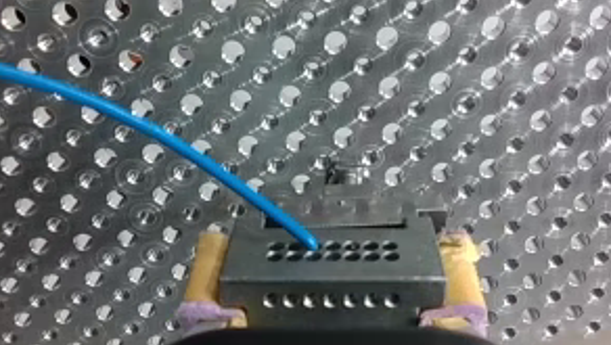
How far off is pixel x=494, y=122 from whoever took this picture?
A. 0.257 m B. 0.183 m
A
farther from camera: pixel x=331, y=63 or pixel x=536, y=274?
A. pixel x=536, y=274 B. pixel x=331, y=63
A
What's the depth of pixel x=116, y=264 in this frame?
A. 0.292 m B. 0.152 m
A
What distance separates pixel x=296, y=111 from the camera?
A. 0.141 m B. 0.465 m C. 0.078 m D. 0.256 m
D
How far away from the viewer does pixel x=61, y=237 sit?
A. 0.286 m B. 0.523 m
A
